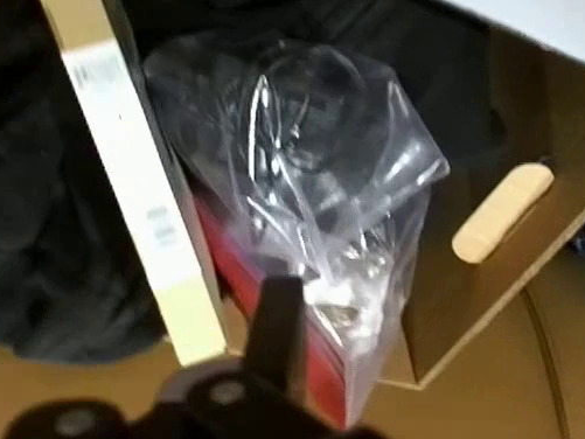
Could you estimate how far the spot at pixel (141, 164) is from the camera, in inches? 17.4 inches or so.
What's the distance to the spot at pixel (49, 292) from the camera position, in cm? It's about 55.1 centimeters away.
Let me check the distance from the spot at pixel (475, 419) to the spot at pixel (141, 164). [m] They're about 0.439 meters apart.
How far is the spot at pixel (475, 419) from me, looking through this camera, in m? The depth is 0.747 meters.
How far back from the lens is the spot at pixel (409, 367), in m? Close to 0.682 meters.
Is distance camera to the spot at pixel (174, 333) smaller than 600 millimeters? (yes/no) yes
